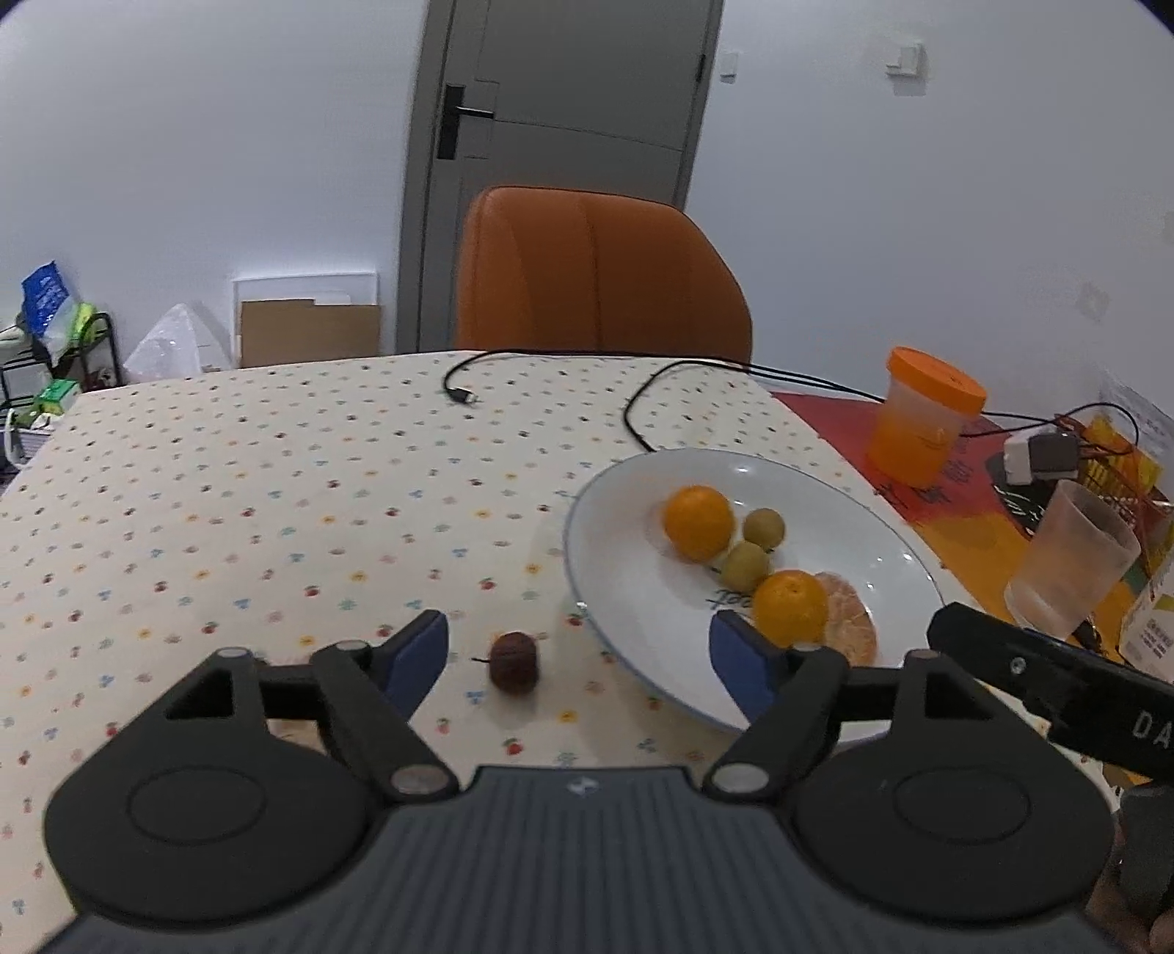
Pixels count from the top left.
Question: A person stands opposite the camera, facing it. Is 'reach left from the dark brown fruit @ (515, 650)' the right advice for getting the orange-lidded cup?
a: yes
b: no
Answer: a

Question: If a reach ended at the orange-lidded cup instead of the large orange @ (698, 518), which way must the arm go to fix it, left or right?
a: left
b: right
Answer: a

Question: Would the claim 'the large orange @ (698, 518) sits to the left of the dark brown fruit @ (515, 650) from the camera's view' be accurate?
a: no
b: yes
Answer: a

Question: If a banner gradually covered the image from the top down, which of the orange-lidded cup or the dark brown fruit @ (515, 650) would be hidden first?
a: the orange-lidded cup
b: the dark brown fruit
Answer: a

